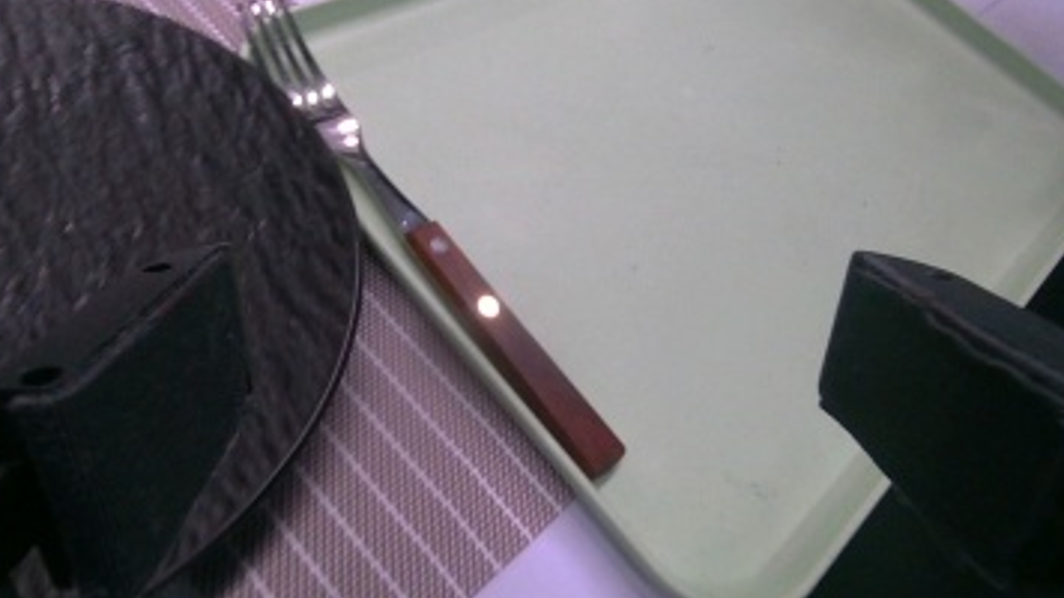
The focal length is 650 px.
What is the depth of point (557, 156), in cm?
25.7
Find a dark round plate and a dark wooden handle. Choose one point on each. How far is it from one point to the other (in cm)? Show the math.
Dark round plate: pixel (82, 145), depth ≈ 20.1 cm
Dark wooden handle: pixel (512, 348), depth ≈ 20.1 cm
Offset across the image ≈ 14.9 cm
Depth offset = 20.1 − 20.1 = 0.0 cm
Straight-line distance = √(offset across the image² + depth offset²) = √(14.9² + 0.0²) = 14.9 cm
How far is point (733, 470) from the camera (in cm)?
20.9
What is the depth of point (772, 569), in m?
0.195
